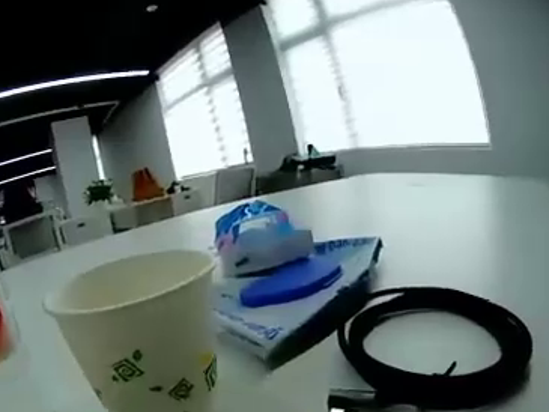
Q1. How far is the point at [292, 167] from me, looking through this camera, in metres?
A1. about 2.606 metres

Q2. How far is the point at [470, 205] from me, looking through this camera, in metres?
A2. about 0.611 metres

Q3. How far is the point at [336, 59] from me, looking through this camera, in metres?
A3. about 2.495 metres

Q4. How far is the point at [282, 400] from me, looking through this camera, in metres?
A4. about 0.150 metres

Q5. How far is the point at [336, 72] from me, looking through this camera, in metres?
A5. about 2.527 metres

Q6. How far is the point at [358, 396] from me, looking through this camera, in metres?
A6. about 0.137 metres

